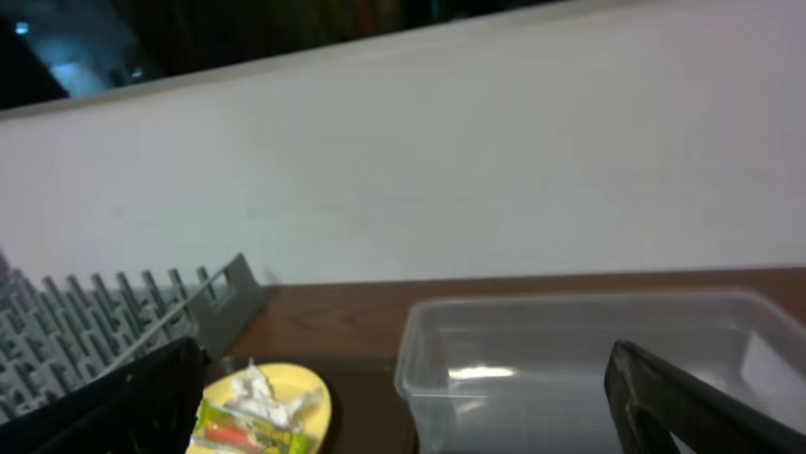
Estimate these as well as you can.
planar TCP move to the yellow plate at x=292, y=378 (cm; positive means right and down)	-13, 29
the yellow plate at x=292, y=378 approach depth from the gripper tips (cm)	29
